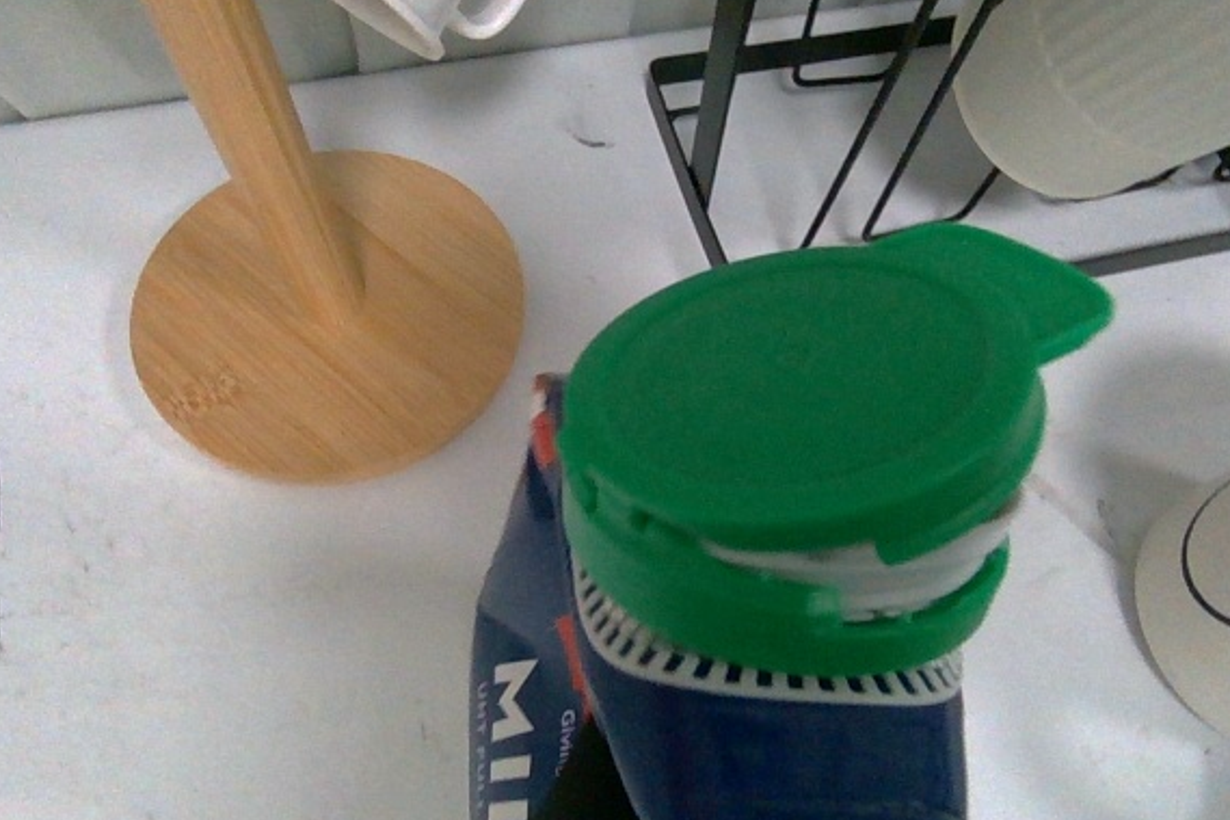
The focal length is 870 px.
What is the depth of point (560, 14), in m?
0.332
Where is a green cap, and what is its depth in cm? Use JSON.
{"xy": [826, 397], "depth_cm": 5.5}
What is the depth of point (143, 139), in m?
0.322
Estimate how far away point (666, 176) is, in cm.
33.0
